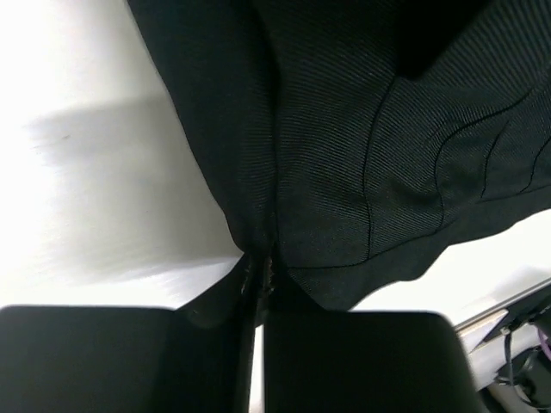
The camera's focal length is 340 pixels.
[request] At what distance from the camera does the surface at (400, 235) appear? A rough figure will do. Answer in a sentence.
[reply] The photo places the surface at (400, 235) at a depth of 0.17 m.
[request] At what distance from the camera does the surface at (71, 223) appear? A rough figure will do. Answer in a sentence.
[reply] The photo places the surface at (71, 223) at a depth of 0.10 m.
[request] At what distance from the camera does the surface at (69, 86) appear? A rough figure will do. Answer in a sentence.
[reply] The photo places the surface at (69, 86) at a depth of 0.08 m.
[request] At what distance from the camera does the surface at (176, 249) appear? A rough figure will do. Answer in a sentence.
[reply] The photo places the surface at (176, 249) at a depth of 0.13 m.
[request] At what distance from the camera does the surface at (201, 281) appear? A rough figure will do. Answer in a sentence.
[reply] The photo places the surface at (201, 281) at a depth of 0.15 m.
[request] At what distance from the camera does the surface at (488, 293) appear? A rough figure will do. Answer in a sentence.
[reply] The photo places the surface at (488, 293) at a depth of 0.35 m.
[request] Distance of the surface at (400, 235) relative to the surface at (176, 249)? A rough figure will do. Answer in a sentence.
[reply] Taking depth into account, the surface at (176, 249) and the surface at (400, 235) are 0.11 m apart.
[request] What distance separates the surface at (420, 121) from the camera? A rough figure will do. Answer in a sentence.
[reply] The estimated depth of the surface at (420, 121) from the camera is 0.13 m.
